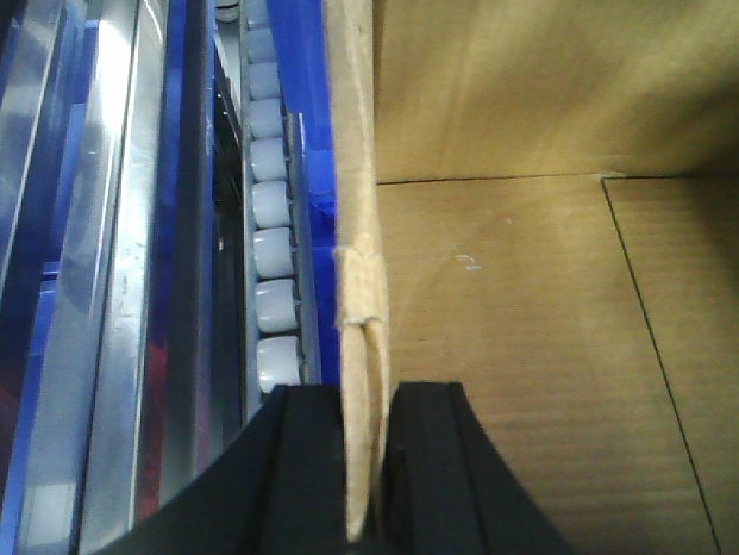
Check: the open box at (525, 354) nearer than 20 cm to camera? Nope
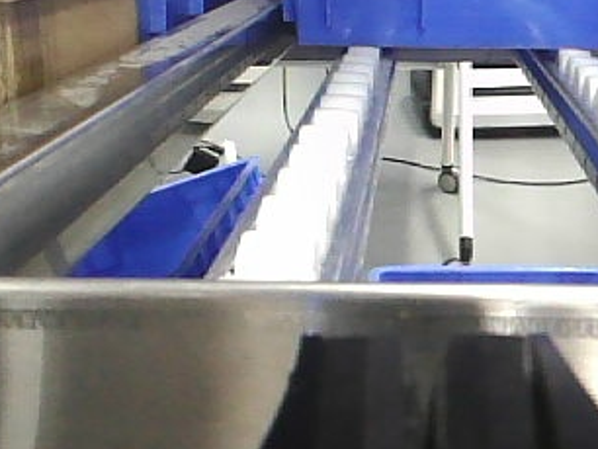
Check: point (534, 47) nearer than 90 cm to camera? Yep
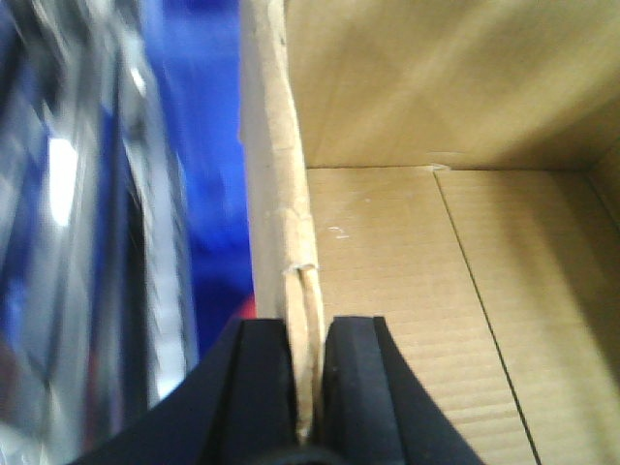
Check: the carton at (436, 272) nearer than 40 cm to camera? Yep
